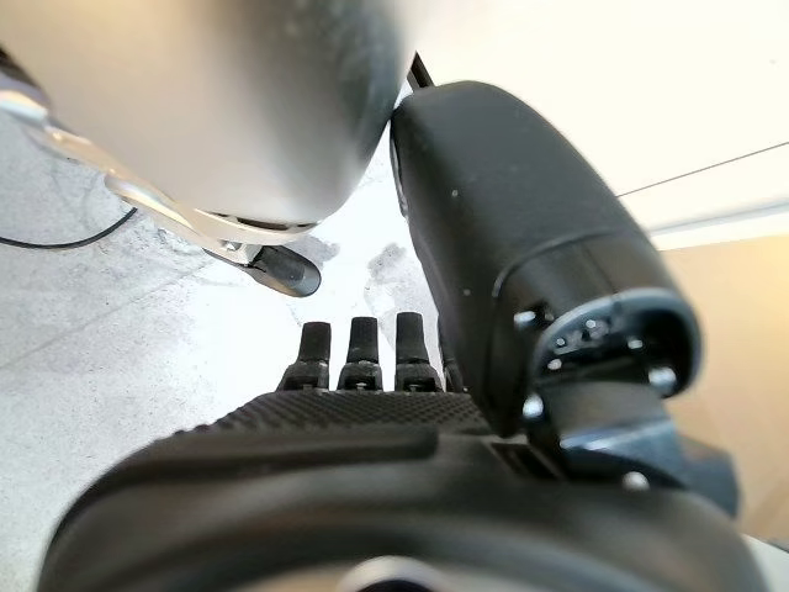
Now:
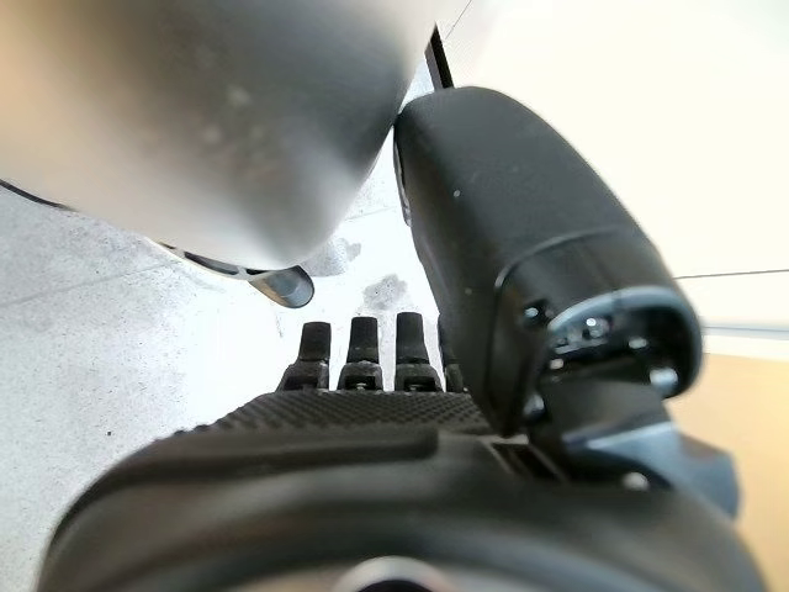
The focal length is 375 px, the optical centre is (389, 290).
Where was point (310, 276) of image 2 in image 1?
[315, 265]
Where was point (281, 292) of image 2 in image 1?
[289, 284]
